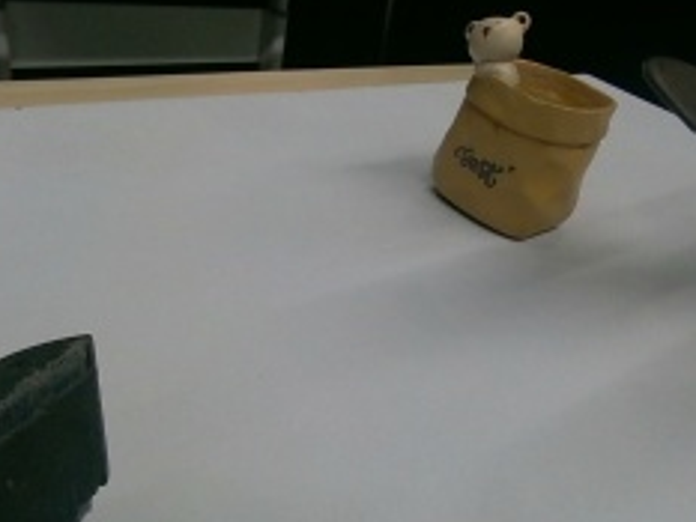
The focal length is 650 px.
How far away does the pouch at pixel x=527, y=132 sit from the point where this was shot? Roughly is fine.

That's 33 centimetres.

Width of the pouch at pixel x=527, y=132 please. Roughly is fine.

About 8 centimetres.

